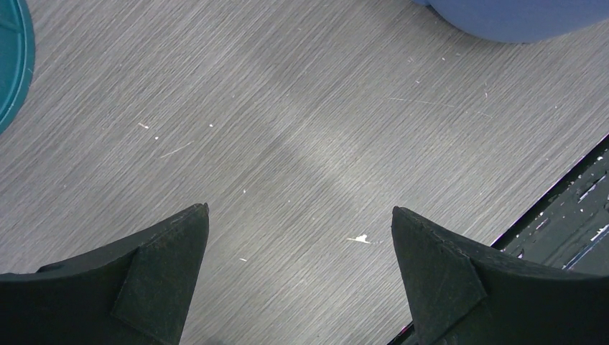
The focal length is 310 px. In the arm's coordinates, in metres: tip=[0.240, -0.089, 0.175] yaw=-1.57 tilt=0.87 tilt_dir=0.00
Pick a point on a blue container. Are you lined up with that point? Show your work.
Blue container: at (502, 21)
Where the gripper would land, going straight down: (302, 191)
Error right in the image: about 0.158 m
Error up in the image: about 0.136 m
Image right, in the arm's axes = (cos(yaw), sin(yaw)) = (cos(-1.57), sin(-1.57)) = (0.001, -1.000)
Image up, in the arm's axes = (-sin(yaw), cos(yaw)) = (1.000, 0.001)
Move = error right * image right + error up * image up = 0.158 * (0.001, -1.000) + 0.136 * (1.000, 0.001) = (0.136, -0.158) m
Goal = tip + move = (0.240, -0.089) + (0.136, -0.158) = (0.376, -0.247) m
Length of the move = sqrt(0.136^2 + (-0.158)^2) = 0.208 m
Lined up (within 0.02 m)? 0.208 >= 0.02, so no
